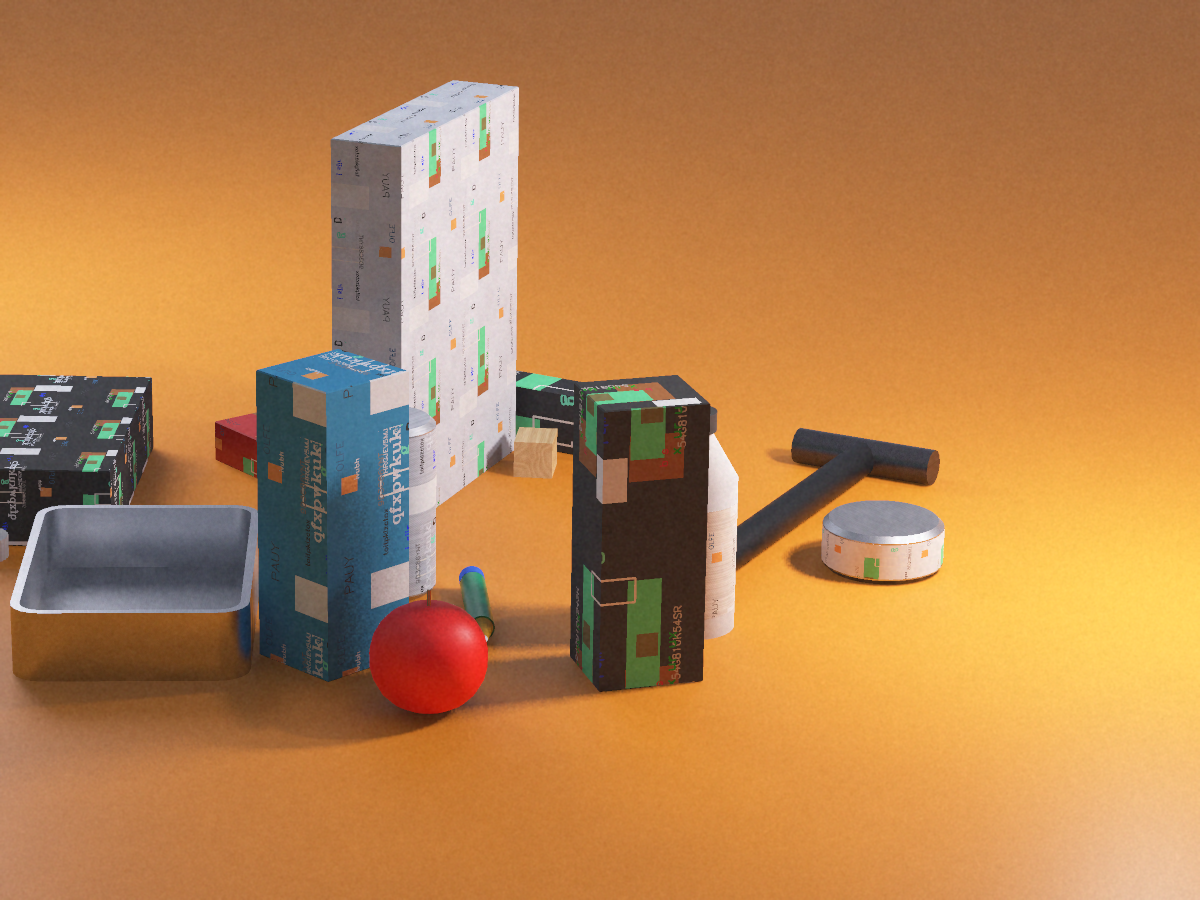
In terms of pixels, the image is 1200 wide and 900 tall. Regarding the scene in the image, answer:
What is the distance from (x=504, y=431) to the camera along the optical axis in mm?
2703

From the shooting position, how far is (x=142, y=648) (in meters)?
2.263

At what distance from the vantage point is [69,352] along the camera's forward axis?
295.5 cm

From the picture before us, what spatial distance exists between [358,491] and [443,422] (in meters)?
0.341

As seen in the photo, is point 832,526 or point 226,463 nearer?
point 832,526

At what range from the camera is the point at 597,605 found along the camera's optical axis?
7.390 ft

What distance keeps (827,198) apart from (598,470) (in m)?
1.313

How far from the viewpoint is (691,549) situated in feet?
7.393

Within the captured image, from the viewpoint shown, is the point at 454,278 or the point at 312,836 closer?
the point at 312,836

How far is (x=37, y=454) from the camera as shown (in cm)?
252.0

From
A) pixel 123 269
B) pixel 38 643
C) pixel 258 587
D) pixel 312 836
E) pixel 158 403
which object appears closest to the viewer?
pixel 312 836

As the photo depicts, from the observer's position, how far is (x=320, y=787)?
211.5cm

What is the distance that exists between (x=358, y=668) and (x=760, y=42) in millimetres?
2042

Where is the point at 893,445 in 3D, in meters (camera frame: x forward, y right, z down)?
(2.671, 0.220, -0.003)

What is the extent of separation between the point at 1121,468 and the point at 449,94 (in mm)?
585

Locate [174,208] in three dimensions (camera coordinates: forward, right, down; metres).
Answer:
(3.414, -0.408, -0.231)

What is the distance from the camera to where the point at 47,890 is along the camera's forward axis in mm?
1975
